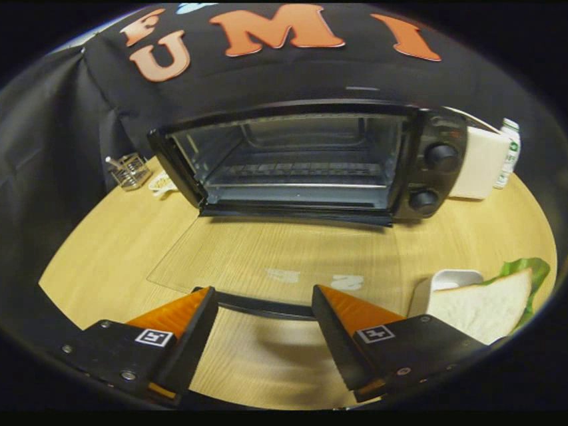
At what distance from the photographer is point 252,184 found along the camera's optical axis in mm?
340

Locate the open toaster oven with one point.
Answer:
[297, 160]

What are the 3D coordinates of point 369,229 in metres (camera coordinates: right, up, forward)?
(0.120, -0.027, 0.290)

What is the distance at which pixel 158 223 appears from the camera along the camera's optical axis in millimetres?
391

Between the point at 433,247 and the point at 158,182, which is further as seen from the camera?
the point at 158,182

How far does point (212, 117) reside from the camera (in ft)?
0.677

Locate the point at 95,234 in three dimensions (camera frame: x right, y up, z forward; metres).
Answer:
(-0.501, -0.066, 0.420)

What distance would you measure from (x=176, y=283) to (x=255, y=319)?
0.139m

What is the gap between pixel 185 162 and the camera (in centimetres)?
27.3

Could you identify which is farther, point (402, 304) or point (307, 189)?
point (307, 189)

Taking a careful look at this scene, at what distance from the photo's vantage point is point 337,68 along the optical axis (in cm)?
47.6

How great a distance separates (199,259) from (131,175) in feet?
1.470

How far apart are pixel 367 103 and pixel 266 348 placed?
297mm

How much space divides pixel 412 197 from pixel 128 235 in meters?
0.517

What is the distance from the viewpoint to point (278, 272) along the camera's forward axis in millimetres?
268

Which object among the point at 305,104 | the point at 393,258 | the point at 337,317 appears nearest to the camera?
the point at 337,317

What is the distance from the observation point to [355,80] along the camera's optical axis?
49.4cm

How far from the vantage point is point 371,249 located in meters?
0.266
